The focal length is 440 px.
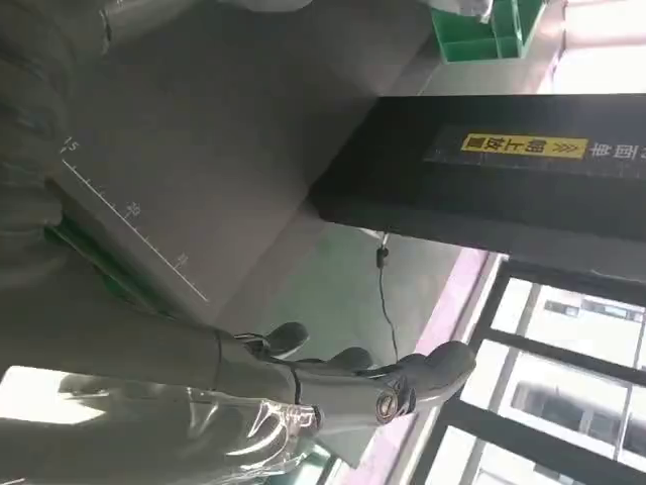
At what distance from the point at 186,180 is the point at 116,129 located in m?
0.051

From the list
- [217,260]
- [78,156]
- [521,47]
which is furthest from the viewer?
[521,47]

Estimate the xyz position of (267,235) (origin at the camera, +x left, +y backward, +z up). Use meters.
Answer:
(0.042, -0.349, 0.005)

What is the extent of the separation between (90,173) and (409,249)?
0.398 metres

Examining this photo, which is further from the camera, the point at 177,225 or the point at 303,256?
the point at 303,256

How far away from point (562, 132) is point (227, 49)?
0.232m

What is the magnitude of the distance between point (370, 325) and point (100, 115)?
0.381 meters

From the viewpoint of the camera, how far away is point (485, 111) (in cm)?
34.3

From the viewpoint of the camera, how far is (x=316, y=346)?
0.444 m

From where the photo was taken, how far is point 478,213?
28.2 centimetres

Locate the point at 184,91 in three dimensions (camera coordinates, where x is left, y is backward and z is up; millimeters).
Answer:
(81, -264, 89)

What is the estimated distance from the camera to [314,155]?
1.207ft

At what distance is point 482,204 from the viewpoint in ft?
0.936

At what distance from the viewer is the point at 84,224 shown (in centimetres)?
25.1

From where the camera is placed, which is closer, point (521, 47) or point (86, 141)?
point (86, 141)

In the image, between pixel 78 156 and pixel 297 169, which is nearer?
pixel 78 156

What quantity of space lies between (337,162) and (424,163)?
0.269ft

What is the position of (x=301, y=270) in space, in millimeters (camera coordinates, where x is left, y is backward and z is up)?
(18, -394, -25)

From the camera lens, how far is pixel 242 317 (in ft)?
1.147

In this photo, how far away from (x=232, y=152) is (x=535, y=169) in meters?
0.205

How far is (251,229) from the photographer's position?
1.094 ft

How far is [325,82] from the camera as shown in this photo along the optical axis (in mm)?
356

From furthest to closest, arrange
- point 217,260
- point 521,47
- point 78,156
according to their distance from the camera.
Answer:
point 521,47, point 217,260, point 78,156
